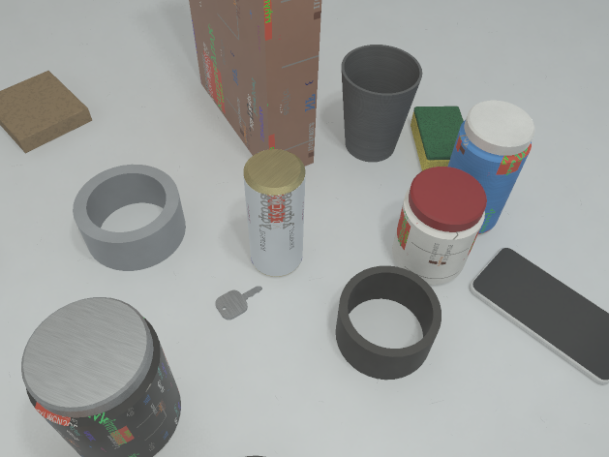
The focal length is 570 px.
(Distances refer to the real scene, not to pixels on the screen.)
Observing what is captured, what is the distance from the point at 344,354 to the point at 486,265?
0.589 ft

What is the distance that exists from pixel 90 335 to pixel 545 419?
1.251ft

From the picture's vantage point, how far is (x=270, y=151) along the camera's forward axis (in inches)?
19.56

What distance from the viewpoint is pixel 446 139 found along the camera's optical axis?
2.162 feet

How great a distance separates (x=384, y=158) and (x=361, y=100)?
4.05 inches

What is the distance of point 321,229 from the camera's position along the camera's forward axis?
0.61 meters

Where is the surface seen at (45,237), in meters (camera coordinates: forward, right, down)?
(0.601, -0.267, 0.009)

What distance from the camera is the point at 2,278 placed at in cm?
57.0

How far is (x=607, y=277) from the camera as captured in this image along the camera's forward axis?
1.920ft

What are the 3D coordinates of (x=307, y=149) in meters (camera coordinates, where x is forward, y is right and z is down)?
(0.649, 0.003, -0.090)

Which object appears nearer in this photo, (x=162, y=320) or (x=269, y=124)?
(x=162, y=320)

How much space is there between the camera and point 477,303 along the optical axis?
22.17 inches

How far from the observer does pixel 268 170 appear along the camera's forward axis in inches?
19.01

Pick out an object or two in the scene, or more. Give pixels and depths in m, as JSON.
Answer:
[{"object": "jar", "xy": [439, 224], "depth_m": 0.499}, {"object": "sponge", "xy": [435, 134], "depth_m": 0.665}, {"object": "key", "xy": [234, 302], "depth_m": 0.555}]

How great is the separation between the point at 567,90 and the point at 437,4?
0.26 m

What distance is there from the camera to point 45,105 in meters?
0.69
